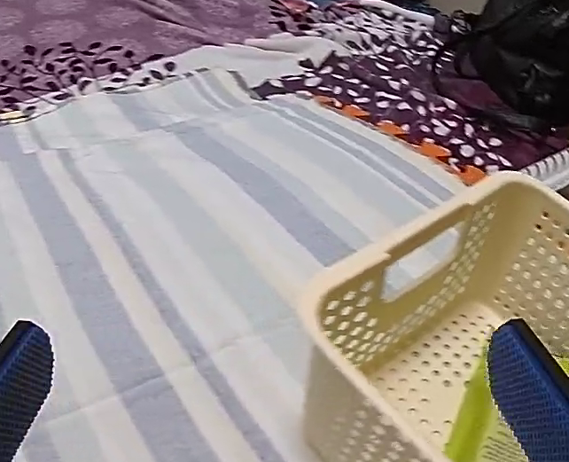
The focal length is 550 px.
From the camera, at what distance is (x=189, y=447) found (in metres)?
0.275

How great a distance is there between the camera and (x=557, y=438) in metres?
0.083

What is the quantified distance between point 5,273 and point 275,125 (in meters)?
0.315

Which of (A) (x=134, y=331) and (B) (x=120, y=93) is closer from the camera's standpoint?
(A) (x=134, y=331)

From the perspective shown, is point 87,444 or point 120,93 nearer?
point 87,444

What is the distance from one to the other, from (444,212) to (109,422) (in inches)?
8.43

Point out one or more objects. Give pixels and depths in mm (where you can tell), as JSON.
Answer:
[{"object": "black backpack", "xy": [538, 19], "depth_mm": 739}, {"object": "cream perforated basket", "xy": [458, 234]}]

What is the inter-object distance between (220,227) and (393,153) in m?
0.200

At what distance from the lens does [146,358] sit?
0.314 m

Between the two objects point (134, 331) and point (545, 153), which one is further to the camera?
point (545, 153)

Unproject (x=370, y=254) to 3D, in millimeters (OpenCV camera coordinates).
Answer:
(40, 11, 252)

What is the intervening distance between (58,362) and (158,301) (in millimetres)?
78

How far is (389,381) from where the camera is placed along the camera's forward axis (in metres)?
0.319

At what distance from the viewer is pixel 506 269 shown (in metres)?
0.347

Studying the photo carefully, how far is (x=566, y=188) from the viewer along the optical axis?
1.775 feet

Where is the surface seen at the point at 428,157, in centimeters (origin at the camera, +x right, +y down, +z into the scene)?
(13.9, -6.9, 50.9)

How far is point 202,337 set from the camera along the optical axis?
33.0 cm

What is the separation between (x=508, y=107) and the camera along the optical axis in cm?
81.1
